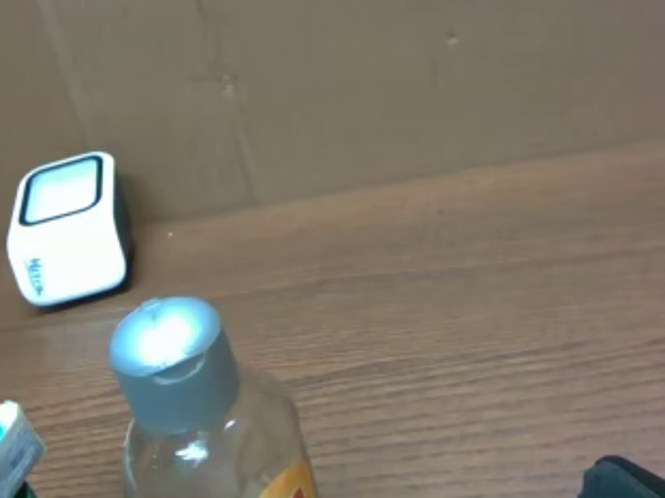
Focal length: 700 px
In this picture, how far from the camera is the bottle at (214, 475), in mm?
Roughly 183 mm from the viewpoint.

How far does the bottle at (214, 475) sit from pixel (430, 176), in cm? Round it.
Best guess: 47 cm.

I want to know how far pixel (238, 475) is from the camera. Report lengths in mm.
I'd say 186 mm.

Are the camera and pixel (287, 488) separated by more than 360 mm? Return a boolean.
False

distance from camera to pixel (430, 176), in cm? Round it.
63 cm from the camera.

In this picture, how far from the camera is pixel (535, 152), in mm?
609 mm, roughly.

